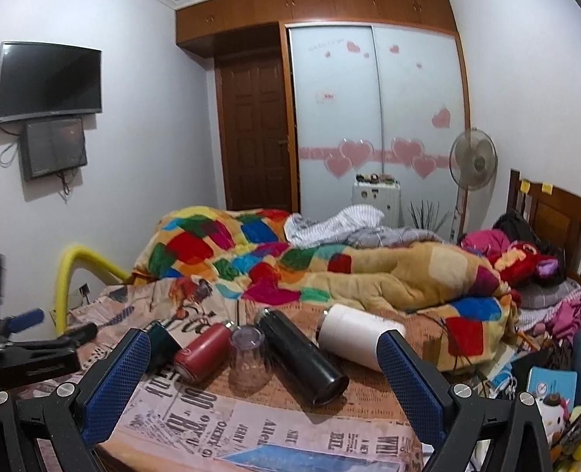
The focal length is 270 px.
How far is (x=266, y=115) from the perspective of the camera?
2673 mm

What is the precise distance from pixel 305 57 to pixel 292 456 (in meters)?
2.416

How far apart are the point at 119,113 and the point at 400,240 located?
1819 millimetres

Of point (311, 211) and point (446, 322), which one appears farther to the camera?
point (311, 211)

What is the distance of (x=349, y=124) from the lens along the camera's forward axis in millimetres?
2035

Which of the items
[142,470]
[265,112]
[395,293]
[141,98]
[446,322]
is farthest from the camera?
[265,112]

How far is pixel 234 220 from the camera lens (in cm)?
119.5

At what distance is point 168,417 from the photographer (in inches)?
12.05

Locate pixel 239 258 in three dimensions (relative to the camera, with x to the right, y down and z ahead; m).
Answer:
(-0.191, 0.086, 1.008)

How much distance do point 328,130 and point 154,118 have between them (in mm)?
1403

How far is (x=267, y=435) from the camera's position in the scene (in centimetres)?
29.2

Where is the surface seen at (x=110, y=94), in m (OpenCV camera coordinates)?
(-1.139, -0.975, 1.307)

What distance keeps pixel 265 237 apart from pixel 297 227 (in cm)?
15.2

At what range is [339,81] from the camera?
6.307 feet

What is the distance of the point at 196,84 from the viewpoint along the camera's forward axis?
241.9 cm

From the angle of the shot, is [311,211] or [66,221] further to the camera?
[311,211]

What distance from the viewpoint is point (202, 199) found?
107.63 inches

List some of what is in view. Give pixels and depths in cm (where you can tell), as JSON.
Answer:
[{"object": "white cup", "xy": [357, 333], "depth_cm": 38.3}, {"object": "newspaper-covered table", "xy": [269, 423], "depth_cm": 31.1}, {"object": "black flask", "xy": [302, 362], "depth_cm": 35.5}, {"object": "patchwork quilt", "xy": [269, 257], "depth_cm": 95.7}, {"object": "red bottle", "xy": [202, 353], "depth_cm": 37.6}, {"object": "clear glass cup", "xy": [248, 357]}]
